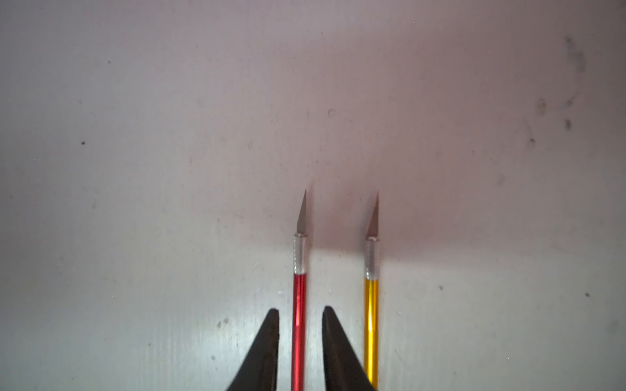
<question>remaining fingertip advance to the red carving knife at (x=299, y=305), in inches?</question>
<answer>The red carving knife at (x=299, y=305) is 1.0 in ahead.</answer>
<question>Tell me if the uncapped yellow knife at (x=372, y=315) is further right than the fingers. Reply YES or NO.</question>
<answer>YES</answer>
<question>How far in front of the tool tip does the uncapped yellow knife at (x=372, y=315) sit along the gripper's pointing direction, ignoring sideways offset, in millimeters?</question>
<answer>The uncapped yellow knife at (x=372, y=315) is 21 mm ahead.</answer>
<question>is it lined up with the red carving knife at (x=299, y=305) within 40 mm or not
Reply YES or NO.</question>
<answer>YES</answer>
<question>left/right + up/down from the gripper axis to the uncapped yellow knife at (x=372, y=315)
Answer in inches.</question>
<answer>The in-plane displacement from the gripper axis to the uncapped yellow knife at (x=372, y=315) amounts to 1.5 in to the right and 1.0 in down.</answer>
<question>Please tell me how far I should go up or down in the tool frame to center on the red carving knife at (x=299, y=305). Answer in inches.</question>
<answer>The up/down move of the end effector in its own frame that lines it up with the red carving knife at (x=299, y=305) is 1.0 in down.</answer>
